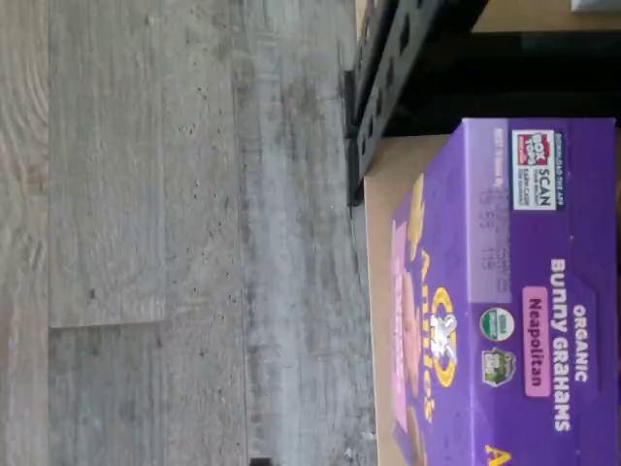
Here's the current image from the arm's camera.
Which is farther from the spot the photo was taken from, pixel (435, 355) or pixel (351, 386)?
pixel (351, 386)
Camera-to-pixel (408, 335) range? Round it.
~28 cm
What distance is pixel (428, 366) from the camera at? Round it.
~23 cm
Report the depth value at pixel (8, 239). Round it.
~44 cm
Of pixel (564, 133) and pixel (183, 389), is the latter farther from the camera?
yes
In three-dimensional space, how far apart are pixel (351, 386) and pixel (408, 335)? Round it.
~17 cm
